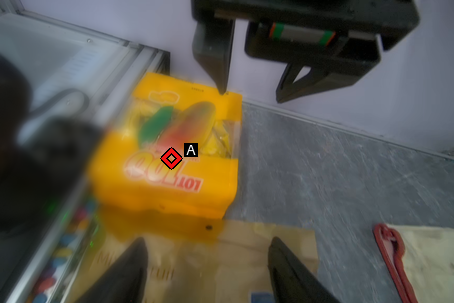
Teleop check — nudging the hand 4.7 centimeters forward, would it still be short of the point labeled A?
Yes
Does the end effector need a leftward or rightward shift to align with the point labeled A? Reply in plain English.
Aligning the TCP with the point labeled A requires a shift to the left.
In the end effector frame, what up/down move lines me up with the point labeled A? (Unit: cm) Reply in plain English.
Measured in the wrist cam image, the point labeled A's vertical distance from the end effector's aim line is 0.7 centimeters up.
